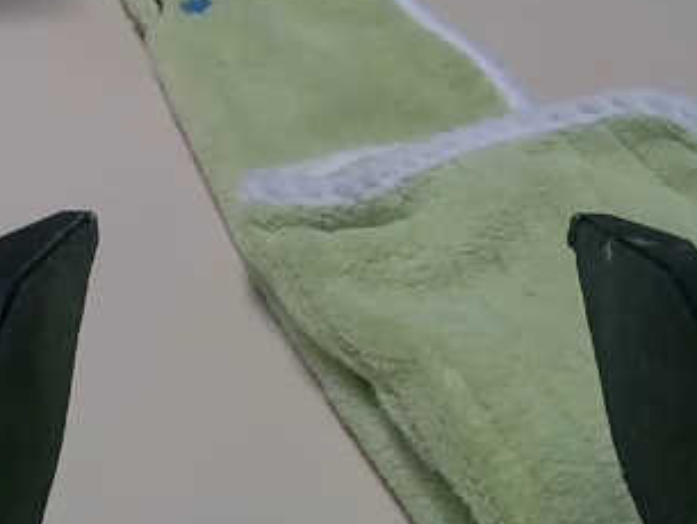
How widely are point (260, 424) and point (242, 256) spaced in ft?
0.184

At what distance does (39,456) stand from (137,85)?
231 millimetres

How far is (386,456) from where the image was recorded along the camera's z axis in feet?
0.672

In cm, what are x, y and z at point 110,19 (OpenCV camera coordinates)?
(-9.5, -9.7, 34.7)

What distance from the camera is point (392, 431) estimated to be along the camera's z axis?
0.209 m

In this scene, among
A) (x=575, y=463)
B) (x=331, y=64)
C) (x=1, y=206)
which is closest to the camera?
(x=575, y=463)

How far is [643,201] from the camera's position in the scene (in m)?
0.263

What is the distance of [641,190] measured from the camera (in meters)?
0.268

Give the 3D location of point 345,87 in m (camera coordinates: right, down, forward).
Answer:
(-0.001, -0.062, 0.320)

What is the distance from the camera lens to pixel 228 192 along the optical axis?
0.266 metres

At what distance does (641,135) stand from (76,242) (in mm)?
205

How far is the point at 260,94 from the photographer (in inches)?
12.11

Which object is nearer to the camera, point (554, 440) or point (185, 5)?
point (554, 440)

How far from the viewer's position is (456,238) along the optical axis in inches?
9.73

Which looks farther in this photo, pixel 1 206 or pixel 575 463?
pixel 1 206

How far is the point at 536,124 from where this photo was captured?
28.1cm

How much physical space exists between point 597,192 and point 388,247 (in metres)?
0.064

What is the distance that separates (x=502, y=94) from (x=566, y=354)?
0.142m

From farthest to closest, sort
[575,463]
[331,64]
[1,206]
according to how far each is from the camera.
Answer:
[331,64]
[1,206]
[575,463]

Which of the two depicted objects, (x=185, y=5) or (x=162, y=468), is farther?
(x=185, y=5)

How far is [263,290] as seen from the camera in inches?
9.35

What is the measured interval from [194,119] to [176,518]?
0.485 feet

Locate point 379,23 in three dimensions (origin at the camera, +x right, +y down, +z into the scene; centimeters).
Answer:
(1.3, -9.6, 36.4)
